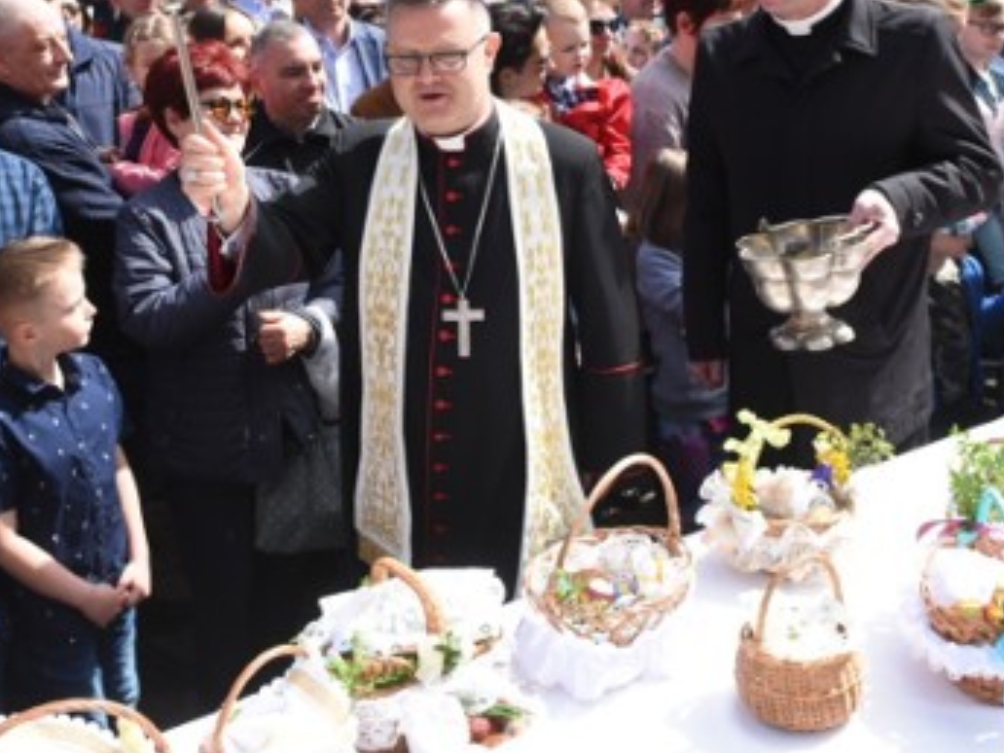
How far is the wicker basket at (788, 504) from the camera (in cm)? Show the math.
Edge pixels: (755, 415), (755, 574)
Actual size ≈ 29.3 cm
Apparent size = 574 − 415 = 159 px
Focal length ≈ 1270 px
Distance from the camera = focal length × actual size ÷ apparent size = 1270 × 29.3 ÷ 159 = 234.0 cm
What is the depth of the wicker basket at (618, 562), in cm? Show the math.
Edge pixels: (665, 466), (543, 619)
Actual size ≈ 31.5 cm
Apparent size = √((665 − 543)² + (619 − 466)²) = 196 px
Distance from the camera = focal length × actual size ÷ apparent size = 1270 × 31.5 ÷ 196 = 204.1 cm
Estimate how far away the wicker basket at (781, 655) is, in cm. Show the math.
Edge pixels: (810, 555), (809, 734)
Actual size ≈ 26.7 cm
Apparent size = √((810 − 809)² + (734 − 555)²) = 179 px
Distance from the camera = focal length × actual size ÷ apparent size = 1270 × 26.7 ÷ 179 = 189.4 cm
